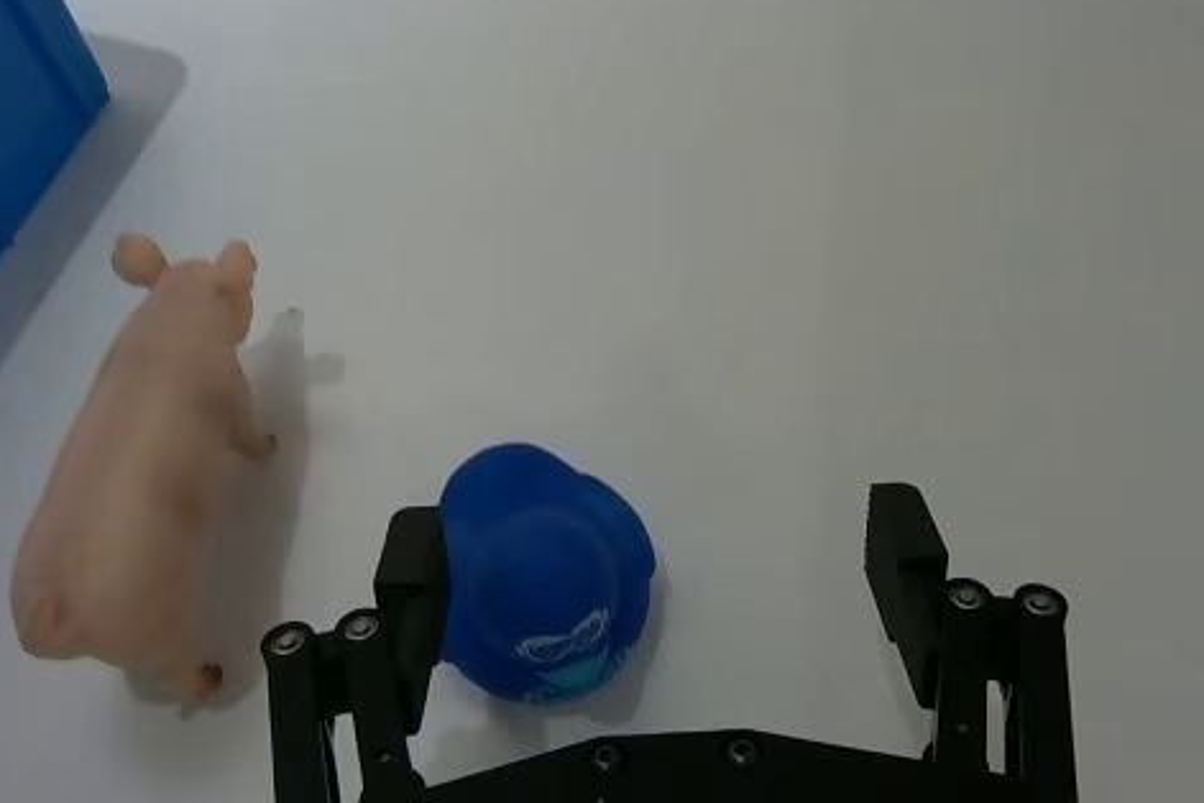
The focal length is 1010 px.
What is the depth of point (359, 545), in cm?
22.0
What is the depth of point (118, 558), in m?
0.17
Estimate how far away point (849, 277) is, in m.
0.26
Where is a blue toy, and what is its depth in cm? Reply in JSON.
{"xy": [548, 545], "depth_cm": 18.7}
